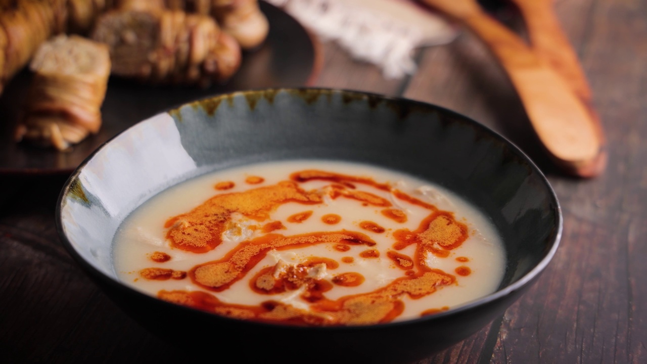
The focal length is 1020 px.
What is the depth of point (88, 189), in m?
0.43
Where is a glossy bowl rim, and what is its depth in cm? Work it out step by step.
Location: (420, 320)
Endpoints: (59, 227), (559, 223)
Size in pixels = √((559 − 59)² + (227 − 223)²) = 500 px
Actual size ≈ 18.5 cm
Distance = focal length × actual size / size in pixels = 1020 × 18.5 / 500 = 37.7 cm
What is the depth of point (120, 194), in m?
0.45
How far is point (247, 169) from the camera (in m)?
0.50
